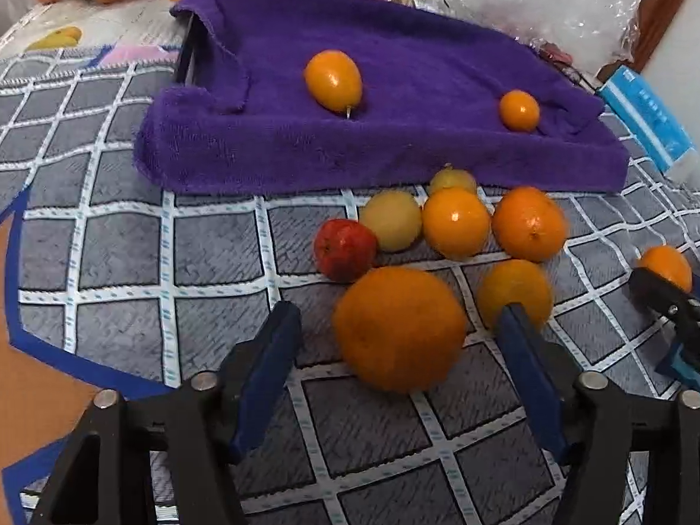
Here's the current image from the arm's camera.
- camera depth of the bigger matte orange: 4 inches
